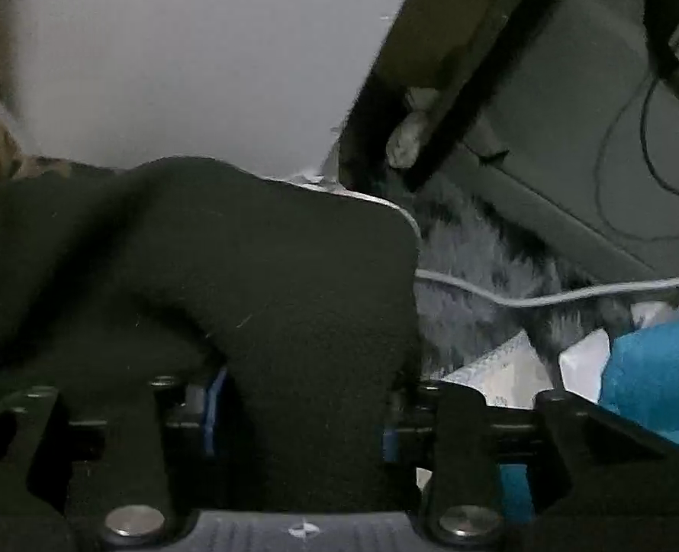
Q1. By how much does the camera's distance to pixel 658,243 exceed its distance to pixel 30,424 (centimeters)?
A1. 36.5

Q2. How far is it from pixel 222,33 over to pixel 68,126 (centimeters)?
A2. 10.6

Q3. pixel 340,98 vs pixel 493,472, which is further away
A3. pixel 340,98

Q4. Is it pixel 222,33 or pixel 68,126 that's farther from the camera?
A4. pixel 68,126

Q5. Depth of pixel 146,74 from the viewer (centimeters)?
A5. 25.2

Q6. how far between pixel 30,424 and pixel 340,98
(Unit: centimeters)
A6. 22.7

Q7. So how far is pixel 146,74 from pixel 493,472 (centimeters)?
A7. 24.8

